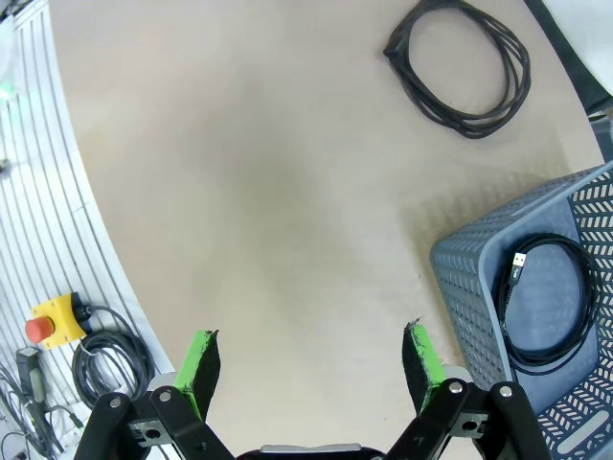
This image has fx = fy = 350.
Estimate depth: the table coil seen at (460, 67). ~12.9 inches.
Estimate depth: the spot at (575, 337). ~13.2 inches.
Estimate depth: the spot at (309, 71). ~12.9 inches.
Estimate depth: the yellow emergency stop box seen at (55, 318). ~16.7 inches.
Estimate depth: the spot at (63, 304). ~17.0 inches.
